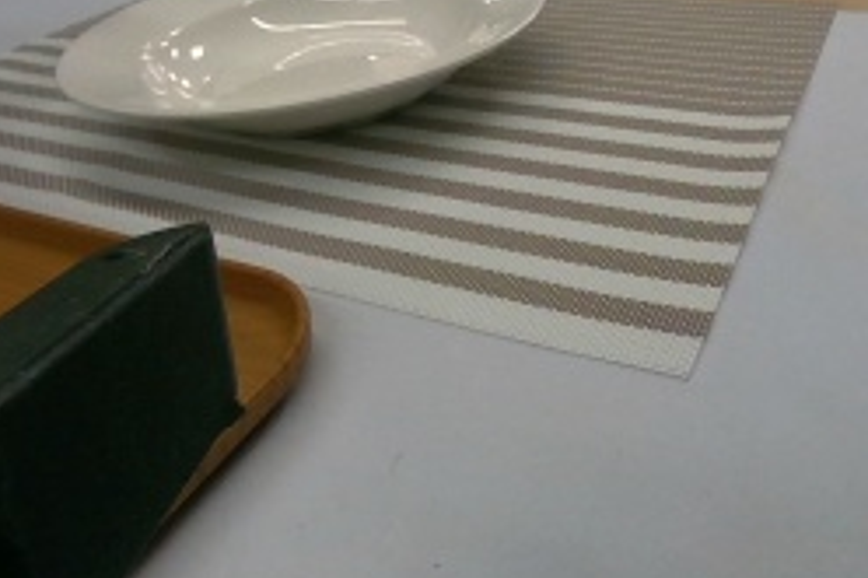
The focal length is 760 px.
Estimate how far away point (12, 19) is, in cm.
50.5
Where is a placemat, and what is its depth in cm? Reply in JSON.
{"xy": [530, 211], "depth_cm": 26.2}
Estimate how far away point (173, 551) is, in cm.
16.3
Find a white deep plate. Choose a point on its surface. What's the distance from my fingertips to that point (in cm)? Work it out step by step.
Where the fingertips would meet: pixel (612, 306), depth ≈ 11.2 cm
White deep plate: pixel (281, 47), depth ≈ 39.2 cm
Ahead = object depth − fingertip depth = 39.2 − 11.2 = 28.0 cm
Right of the fingertips ≈ -14.8 cm
Down from the fingertips ≈ -11.7 cm
Total distance = √(ahead² + right² + down²) = √(28.0² + (-14.8)² + (-11.7)²) = 33.8 cm
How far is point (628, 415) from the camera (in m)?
0.184
